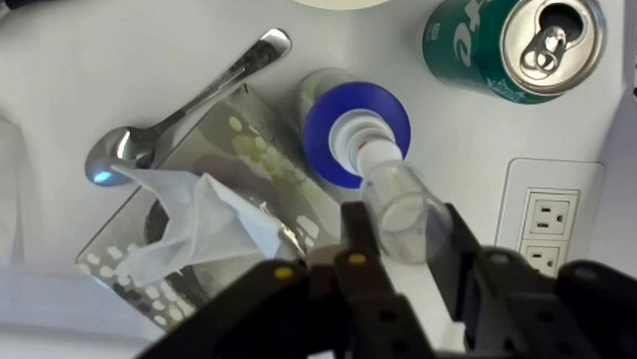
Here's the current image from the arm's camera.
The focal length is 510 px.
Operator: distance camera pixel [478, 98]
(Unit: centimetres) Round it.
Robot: approx. 39 centimetres
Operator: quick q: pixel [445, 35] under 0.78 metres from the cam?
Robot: yes
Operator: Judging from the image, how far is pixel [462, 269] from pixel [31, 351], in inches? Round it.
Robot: approx. 10 inches
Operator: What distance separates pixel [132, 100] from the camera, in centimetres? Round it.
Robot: approx. 36 centimetres
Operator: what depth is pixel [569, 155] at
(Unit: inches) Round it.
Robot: approx. 16 inches
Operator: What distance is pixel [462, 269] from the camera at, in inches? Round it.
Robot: approx. 5 inches
